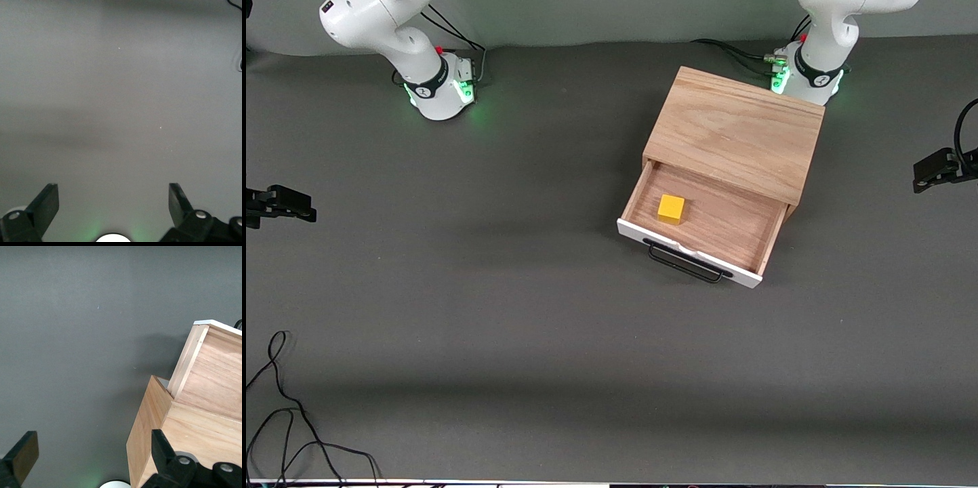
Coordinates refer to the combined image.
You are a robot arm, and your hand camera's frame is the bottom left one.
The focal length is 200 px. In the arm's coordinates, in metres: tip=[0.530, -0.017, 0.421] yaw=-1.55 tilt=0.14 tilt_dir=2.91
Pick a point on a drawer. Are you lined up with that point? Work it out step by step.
Drawer: pixel (219, 379)
Where the gripper would land: (109, 357)
Offset right in the picture ~ 0.269 m
Offset up in the picture ~ -0.036 m
Picture right, in the arm's axes = (cos(yaw), sin(yaw)) = (cos(-1.55), sin(-1.55)) = (0.021, -1.000)
Picture up, in the arm's axes = (-sin(yaw), cos(yaw)) = (1.000, 0.021)
Move = offset right * picture right + offset up * picture up = 0.269 * (0.021, -1.000) + (-0.036) * (1.000, 0.021) = (-0.030, -0.270) m
New position = tip + move = (0.530, -0.017) + (-0.030, -0.270) = (0.500, -0.287) m
Length of the move = sqrt((-0.030)**2 + (-0.270)**2) = 0.272 m
Lined up (within 0.02 m)? 0.272 >= 0.02, so no
